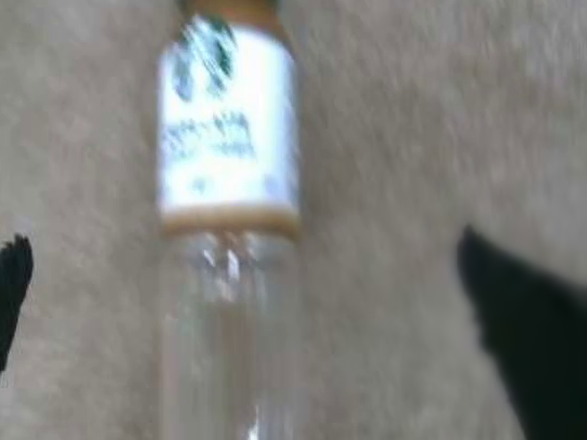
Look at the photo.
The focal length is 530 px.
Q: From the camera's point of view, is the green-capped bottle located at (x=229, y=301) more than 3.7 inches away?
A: Yes.
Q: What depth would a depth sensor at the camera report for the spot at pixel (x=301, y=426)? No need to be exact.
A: 10 inches.
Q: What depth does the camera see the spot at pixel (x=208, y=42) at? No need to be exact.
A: 8 inches.
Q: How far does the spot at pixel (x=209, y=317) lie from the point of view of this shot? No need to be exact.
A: 8 inches.
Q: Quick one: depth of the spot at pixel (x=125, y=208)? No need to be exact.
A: 10 inches.
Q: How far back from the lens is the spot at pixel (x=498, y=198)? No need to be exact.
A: 11 inches.
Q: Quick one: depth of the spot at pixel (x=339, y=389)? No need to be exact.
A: 10 inches.
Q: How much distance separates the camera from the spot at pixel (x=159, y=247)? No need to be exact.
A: 10 inches.
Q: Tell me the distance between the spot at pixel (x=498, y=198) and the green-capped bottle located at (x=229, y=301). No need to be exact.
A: 6 inches.
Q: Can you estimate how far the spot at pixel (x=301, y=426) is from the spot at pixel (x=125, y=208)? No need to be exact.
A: 5 inches.
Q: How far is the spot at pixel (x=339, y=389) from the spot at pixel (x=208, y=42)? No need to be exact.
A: 5 inches.
